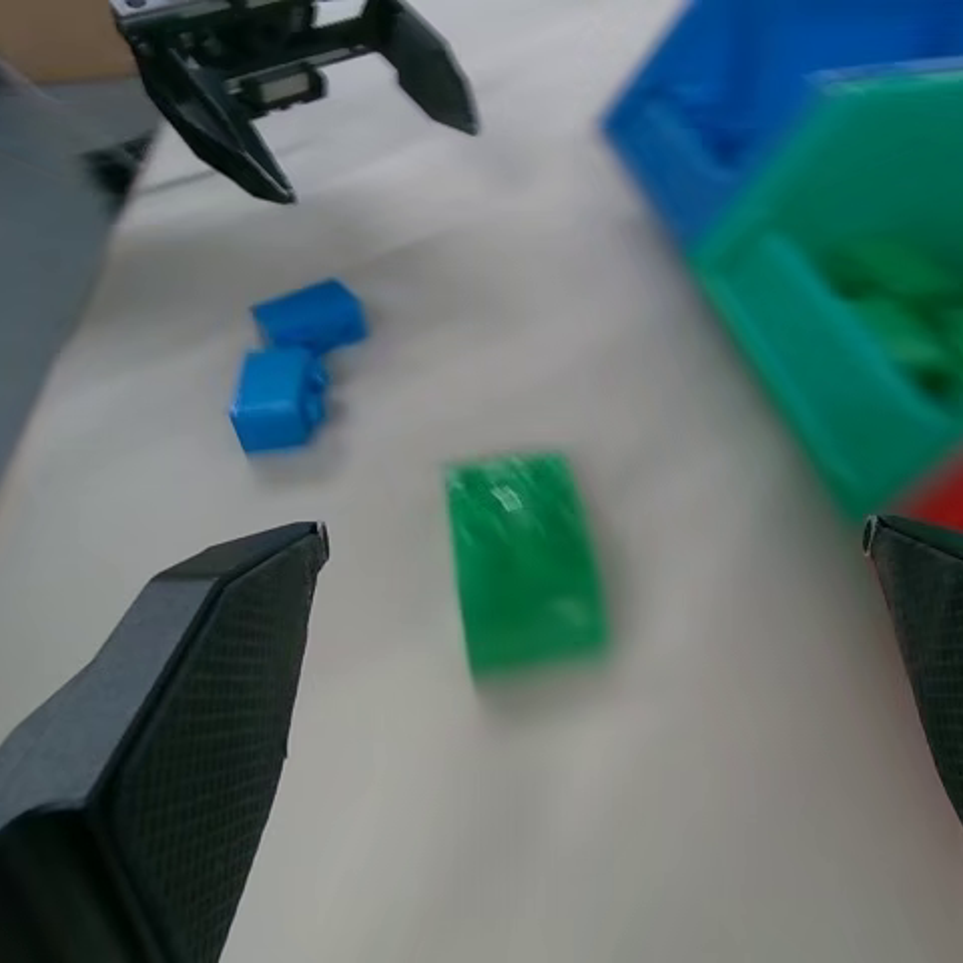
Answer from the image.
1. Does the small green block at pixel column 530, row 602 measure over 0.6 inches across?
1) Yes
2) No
1
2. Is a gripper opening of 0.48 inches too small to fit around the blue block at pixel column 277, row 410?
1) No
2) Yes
2
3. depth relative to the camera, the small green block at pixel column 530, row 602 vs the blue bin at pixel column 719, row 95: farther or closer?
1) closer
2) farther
1
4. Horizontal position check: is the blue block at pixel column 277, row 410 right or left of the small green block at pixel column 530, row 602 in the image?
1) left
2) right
1
